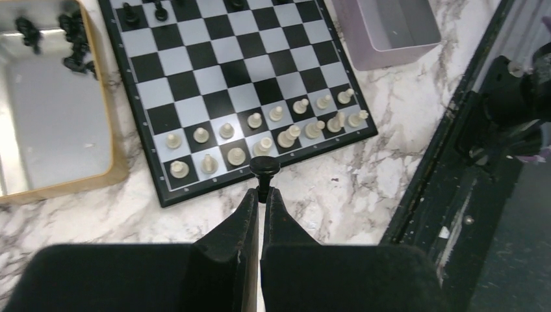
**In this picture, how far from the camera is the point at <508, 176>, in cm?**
~42.2 cm.

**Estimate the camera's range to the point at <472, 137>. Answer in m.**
~0.415 m.

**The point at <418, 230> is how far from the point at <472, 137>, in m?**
~0.167 m.

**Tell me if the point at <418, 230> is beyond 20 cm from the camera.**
Yes.

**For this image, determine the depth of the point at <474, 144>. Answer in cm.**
~41.2 cm.

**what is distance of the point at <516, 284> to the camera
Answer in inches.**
~15.4 in.

